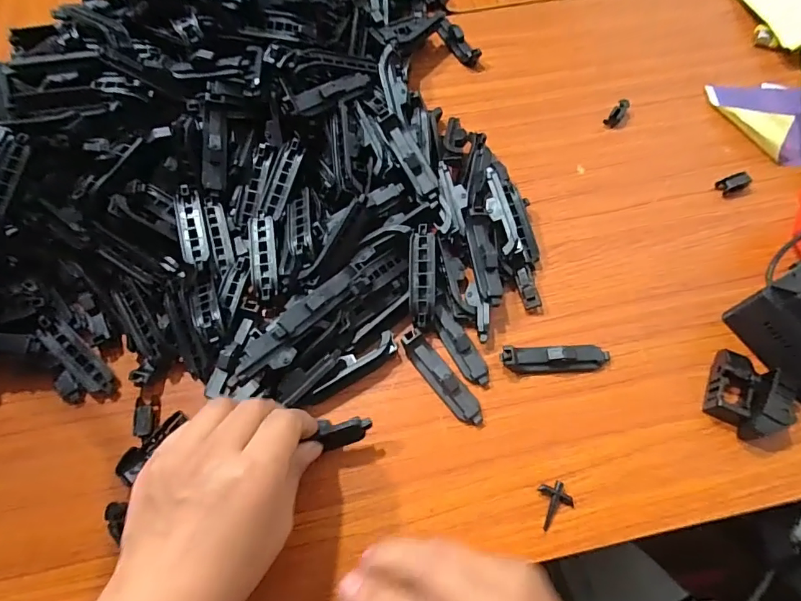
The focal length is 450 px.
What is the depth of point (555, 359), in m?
0.301
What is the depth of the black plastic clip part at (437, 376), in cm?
30.4
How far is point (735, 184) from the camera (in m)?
0.367
